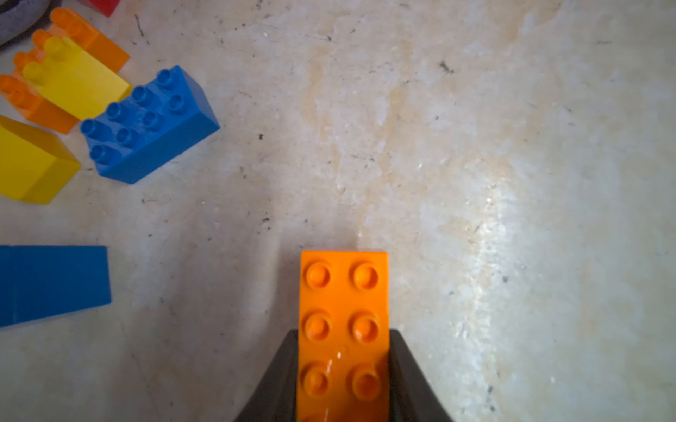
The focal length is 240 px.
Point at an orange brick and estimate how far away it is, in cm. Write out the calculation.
Position in the image: (343, 330)
Edge pixels: (298, 336), (388, 337)
Size in pixels = √((388 - 298)² + (337 - 336)²) = 90 px
Physical size ≈ 3.1 cm
Depth = focal length × physical size / size in pixels = 240 × 3.1 / 90 = 8.3 cm
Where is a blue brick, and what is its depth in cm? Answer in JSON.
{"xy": [146, 128], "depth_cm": 12.4}
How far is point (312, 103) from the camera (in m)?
0.14
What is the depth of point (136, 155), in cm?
12.9
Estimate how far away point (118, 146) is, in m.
0.13
